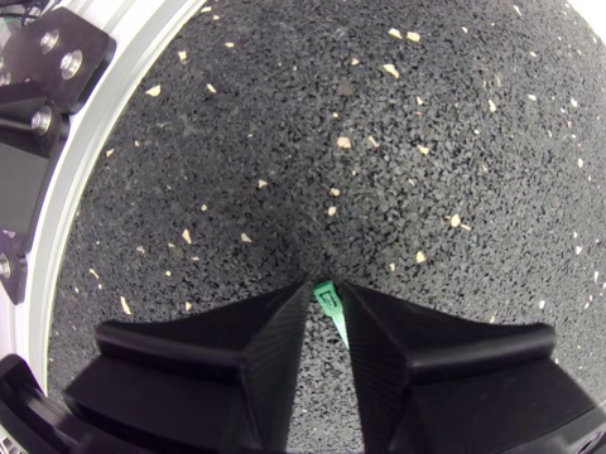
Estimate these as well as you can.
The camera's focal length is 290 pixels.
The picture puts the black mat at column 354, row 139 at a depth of 108 millimeters.
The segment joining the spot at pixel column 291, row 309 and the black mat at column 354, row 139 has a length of 69 millimeters.
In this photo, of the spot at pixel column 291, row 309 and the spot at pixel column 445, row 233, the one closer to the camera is the spot at pixel column 291, row 309.
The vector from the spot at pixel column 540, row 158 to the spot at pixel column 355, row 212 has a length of 100 millimeters.
